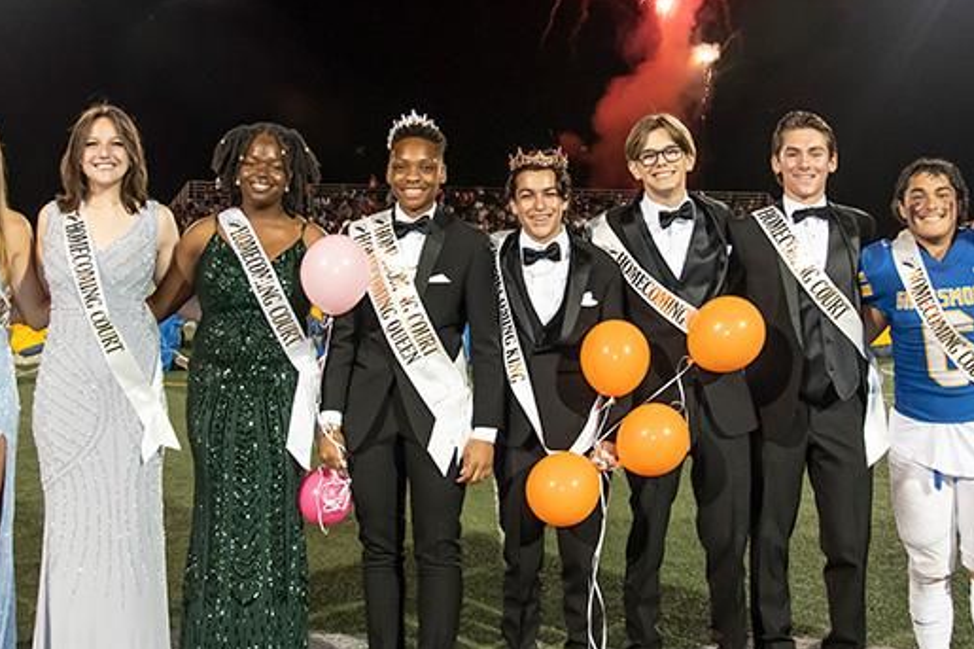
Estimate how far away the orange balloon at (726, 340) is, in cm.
394.3
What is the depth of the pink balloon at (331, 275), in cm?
403.5
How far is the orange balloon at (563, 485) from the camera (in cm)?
392.8
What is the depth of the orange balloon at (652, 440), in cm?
397.7
